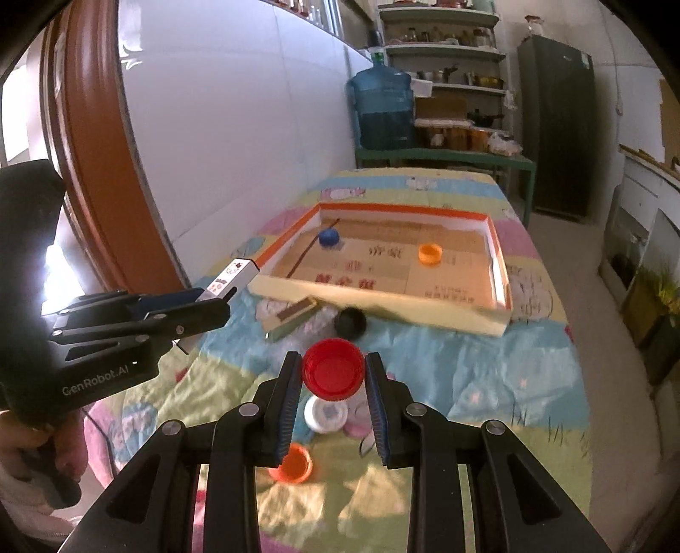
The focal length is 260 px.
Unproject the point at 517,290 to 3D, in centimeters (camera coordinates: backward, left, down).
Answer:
(-25.7, -21.5, -0.1)

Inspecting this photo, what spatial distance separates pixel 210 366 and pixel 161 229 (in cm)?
21.2

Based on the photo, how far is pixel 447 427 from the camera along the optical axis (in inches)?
2.62

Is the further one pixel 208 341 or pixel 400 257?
pixel 400 257

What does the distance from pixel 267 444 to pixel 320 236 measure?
13.07 inches

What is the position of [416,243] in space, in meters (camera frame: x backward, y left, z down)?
(-0.357, -0.116, -0.069)

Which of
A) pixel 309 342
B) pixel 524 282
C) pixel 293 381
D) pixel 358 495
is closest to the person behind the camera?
pixel 293 381

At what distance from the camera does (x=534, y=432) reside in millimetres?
136

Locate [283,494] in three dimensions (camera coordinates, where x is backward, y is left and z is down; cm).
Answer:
(-13.9, 3.6, 14.0)

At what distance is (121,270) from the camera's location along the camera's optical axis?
25.6 centimetres

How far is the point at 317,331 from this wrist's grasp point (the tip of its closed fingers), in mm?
109

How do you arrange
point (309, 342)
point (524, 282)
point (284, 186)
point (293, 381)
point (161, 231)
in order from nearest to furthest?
point (293, 381), point (309, 342), point (524, 282), point (161, 231), point (284, 186)

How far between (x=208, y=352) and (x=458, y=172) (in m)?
0.779

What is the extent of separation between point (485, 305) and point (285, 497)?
10.11 inches

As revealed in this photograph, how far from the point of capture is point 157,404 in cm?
20.3

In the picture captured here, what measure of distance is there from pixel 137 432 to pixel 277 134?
607mm

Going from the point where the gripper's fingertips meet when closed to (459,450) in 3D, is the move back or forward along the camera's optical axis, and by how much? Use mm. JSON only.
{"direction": "back", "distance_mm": 67}

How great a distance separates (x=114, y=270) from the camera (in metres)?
0.252

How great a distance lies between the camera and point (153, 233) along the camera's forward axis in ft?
0.952

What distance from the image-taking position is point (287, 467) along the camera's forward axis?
15.1 cm

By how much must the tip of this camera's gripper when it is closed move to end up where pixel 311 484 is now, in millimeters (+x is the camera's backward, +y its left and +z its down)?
(-15, 17, 96)

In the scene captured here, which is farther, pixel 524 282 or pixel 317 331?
pixel 524 282

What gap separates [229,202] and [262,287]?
218 mm

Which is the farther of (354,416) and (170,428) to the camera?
(354,416)

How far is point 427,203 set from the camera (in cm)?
48.3

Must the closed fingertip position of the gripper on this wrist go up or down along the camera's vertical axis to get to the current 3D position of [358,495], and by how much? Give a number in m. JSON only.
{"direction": "down", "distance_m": 0.098}

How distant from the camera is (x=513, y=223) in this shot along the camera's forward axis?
1.280ft
